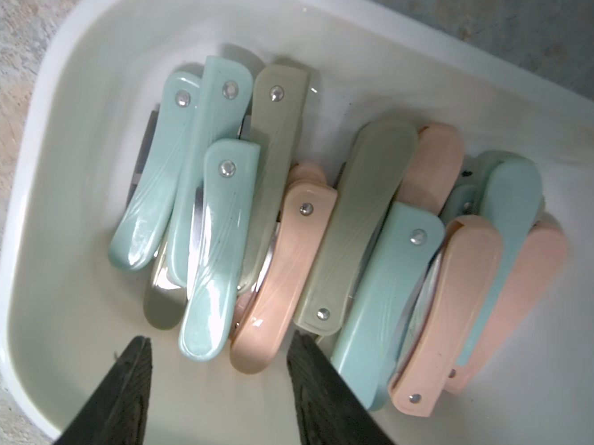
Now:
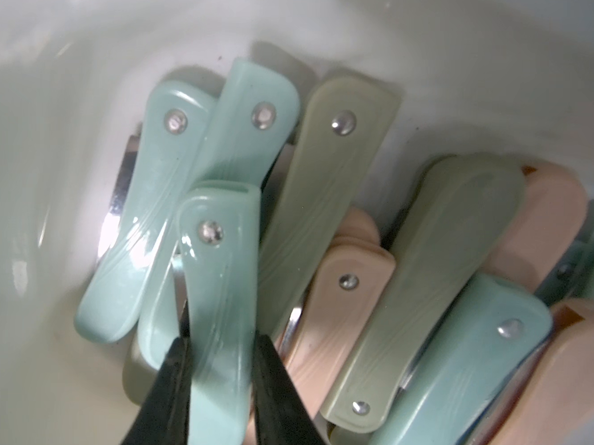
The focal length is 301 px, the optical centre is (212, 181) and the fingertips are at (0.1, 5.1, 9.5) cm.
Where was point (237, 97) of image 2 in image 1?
[211, 79]
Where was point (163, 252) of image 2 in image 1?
[177, 193]
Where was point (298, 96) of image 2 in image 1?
[251, 76]
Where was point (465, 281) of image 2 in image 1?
[386, 207]
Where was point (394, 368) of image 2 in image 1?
[343, 279]
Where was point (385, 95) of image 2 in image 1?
[301, 74]
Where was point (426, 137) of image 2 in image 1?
[356, 110]
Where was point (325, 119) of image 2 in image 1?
[265, 91]
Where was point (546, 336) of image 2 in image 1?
[442, 241]
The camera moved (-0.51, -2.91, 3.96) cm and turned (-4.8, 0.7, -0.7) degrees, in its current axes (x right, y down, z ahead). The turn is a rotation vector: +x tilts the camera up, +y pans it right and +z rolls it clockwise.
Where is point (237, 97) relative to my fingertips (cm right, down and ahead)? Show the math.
Same point in image 1: (211, 79)
Lens distortion: small, but non-square pixels can throw off triangulation
Depth ≈ 7.8 cm
Right of the camera ≈ 0.7 cm
Down from the camera ≈ -2.0 cm
Offset = (right, down, depth) - fingertips = (0.7, -2.0, 7.8) - (0.1, 5.1, 9.5) = (0.6, -7.1, -1.7) cm
Would closing now pinch that exact spot? no
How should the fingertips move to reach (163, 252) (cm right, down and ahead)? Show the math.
Same point in image 1: (177, 193)
Lens distortion: small
Without the rotation = (177, 193) rotated by (4.8, -0.7, 0.7) degrees = (173, 167)
Shift in y = 167 - 252 = -85 px
Pixels from centre = 167 - 181 = -14 px
Depth = (focal length × move down - pixels from centre × move ahead) / shift = (301 × (-2.91) - (-14) × 3.96) / (-85) = (-875.91 - (-55.44)) / (-85) = -820.47 / (-85) = 9.7 cm
Right of the camera ≈ -1.6 cm
Down from the camera ≈ 2.1 cm
Offset = (right, down, depth) - fingertips = (-1.6, 2.1, 9.7) - (0.1, 5.1, 9.5) = (-1.7, -3.0, 0.2) cm
Would closing now pinch that exact spot? no
